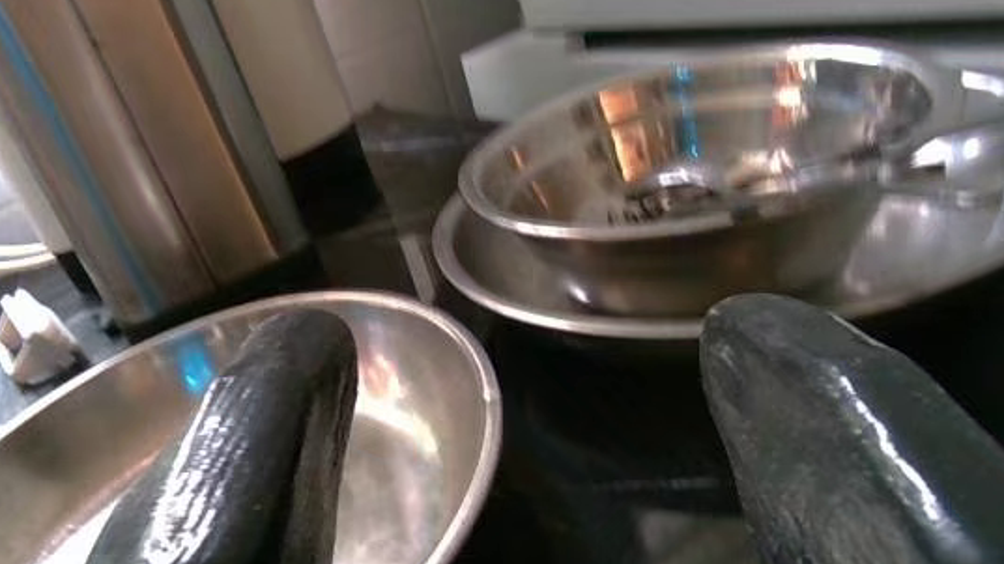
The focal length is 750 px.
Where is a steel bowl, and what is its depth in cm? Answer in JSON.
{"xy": [756, 129], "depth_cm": 25.0}
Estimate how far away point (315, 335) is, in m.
0.083
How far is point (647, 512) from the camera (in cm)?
18.3
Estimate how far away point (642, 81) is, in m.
0.266
